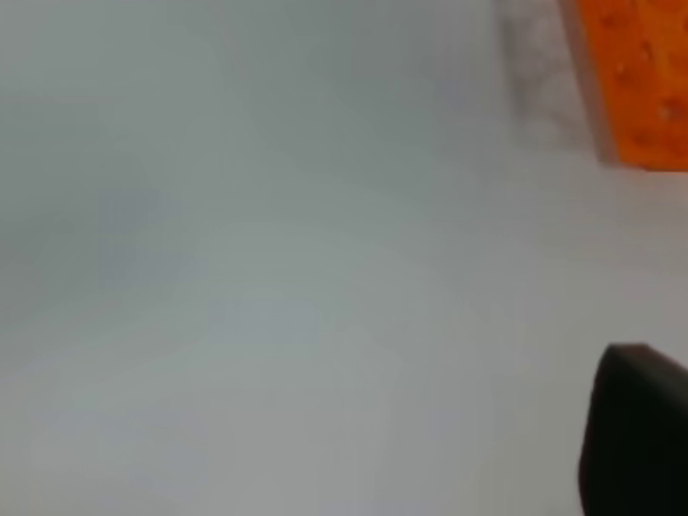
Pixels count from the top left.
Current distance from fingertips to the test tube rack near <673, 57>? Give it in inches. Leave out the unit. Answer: 15.5
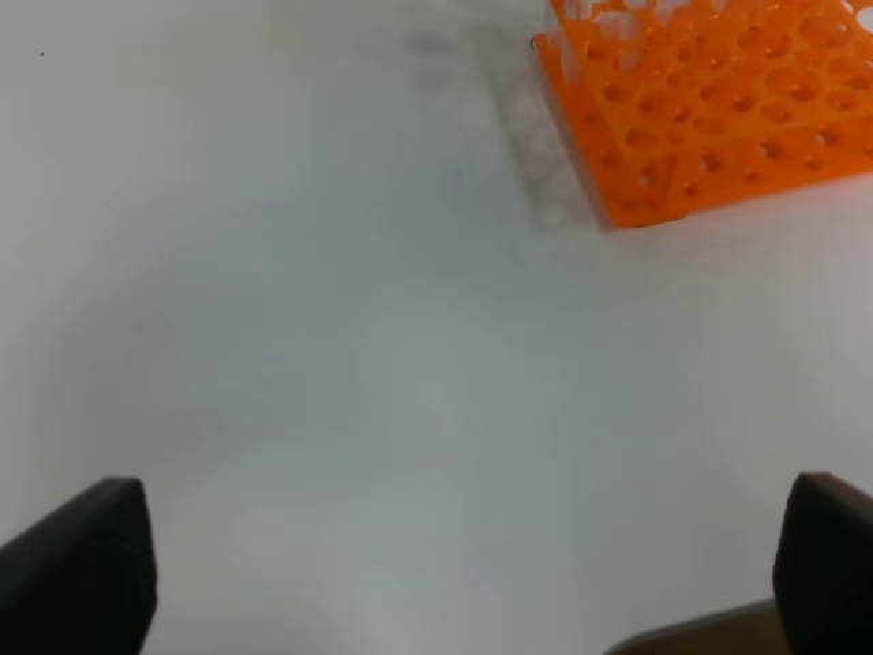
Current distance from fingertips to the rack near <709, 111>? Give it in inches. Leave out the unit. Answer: 15.8
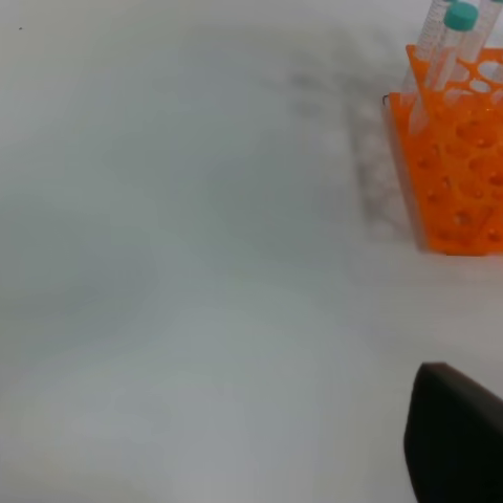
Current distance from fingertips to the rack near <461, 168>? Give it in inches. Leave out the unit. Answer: 15.8
